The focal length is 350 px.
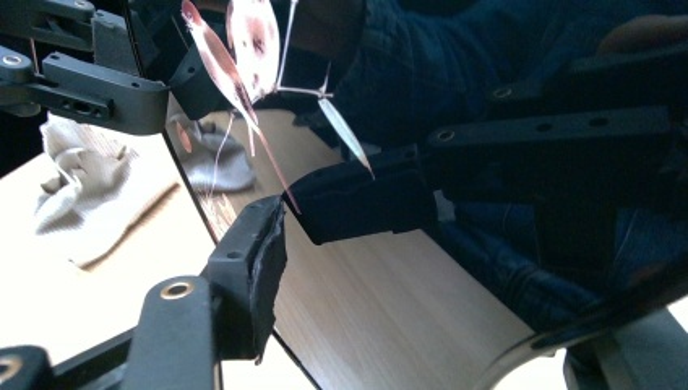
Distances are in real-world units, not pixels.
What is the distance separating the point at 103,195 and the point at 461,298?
316 millimetres

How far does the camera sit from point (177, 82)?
0.500 ft

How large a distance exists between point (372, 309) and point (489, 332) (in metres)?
0.064

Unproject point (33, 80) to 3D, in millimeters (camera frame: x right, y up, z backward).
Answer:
(-119, 44, -134)

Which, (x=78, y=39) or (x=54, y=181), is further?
(x=54, y=181)

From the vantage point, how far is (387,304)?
0.206m

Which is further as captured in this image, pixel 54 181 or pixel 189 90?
pixel 54 181

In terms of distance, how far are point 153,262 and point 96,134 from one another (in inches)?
4.91

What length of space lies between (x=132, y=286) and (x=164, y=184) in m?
0.110

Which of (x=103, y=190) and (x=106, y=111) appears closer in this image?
(x=106, y=111)

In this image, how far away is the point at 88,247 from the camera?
292mm

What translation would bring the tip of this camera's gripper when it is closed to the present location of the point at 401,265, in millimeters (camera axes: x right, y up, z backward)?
(28, -38, -110)

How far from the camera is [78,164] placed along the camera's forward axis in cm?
29.1

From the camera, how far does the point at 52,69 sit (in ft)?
0.438

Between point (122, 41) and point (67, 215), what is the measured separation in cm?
22.4

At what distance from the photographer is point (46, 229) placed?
0.304 metres

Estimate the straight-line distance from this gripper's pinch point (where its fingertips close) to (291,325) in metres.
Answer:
0.126

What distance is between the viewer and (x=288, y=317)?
0.213 metres

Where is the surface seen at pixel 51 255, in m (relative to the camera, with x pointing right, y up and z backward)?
(-0.247, -0.052, -0.296)

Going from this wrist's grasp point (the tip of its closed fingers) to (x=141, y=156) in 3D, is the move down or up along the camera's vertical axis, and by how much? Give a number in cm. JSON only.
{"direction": "up", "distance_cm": 4.7}

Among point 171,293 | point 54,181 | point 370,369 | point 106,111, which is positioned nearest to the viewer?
point 171,293

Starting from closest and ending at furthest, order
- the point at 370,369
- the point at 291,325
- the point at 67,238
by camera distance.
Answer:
the point at 370,369, the point at 291,325, the point at 67,238

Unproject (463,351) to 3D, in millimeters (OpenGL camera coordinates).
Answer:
(62, -81, -182)

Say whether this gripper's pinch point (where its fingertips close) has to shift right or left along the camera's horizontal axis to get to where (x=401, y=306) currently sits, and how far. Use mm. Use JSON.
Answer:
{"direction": "right", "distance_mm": 25}

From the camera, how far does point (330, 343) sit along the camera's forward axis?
7.75 inches

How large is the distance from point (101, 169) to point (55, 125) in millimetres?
48

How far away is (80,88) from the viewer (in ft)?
0.459
